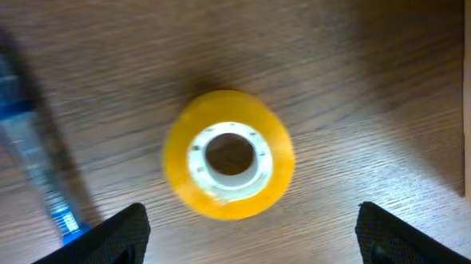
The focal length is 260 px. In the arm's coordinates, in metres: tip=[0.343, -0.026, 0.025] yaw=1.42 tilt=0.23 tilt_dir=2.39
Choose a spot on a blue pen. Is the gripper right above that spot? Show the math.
Blue pen: pixel (36, 167)
Spot straight below the gripper: (248, 191)
Offset right in the image ≈ -0.087 m
Offset up in the image ≈ 0.011 m
Image right, in the arm's axes = (cos(yaw), sin(yaw)) = (cos(1.42), sin(1.42)) = (0.150, 0.989)
Image up, in the arm's axes = (-sin(yaw), cos(yaw)) = (-0.989, 0.150)
Move = offset right × image right + offset up × image up = -0.087 × (0.150, 0.989) + 0.011 × (-0.989, 0.150) = (-0.024, -0.084) m
New position = tip + move = (0.343, -0.026) + (-0.024, -0.084) = (0.319, -0.110) m
Distance to move = √((-0.024)² + (-0.084)²) = 0.087 m
Lined up (within 0.02 m)? 0.087 ≥ 0.02, so no
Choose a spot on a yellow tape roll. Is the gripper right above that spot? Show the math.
Yellow tape roll: pixel (229, 155)
Spot straight below the gripper: (248, 191)
Offset right in the image ≈ -0.007 m
Offset up in the image ≈ 0.009 m
Image right, in the arm's axes = (cos(yaw), sin(yaw)) = (cos(1.42), sin(1.42)) = (0.150, 0.989)
Image up, in the arm's axes = (-sin(yaw), cos(yaw)) = (-0.989, 0.150)
Move = offset right × image right + offset up × image up = -0.007 × (0.150, 0.989) + 0.009 × (-0.989, 0.150) = (-0.010, -0.006) m
New position = tip + move = (0.343, -0.026) + (-0.010, -0.006) = (0.333, -0.032) m
Distance to move = √((-0.010)² + (-0.006)²) = 0.012 m
Lined up (within 0.02 m)? 0.012 < 0.02, so yes
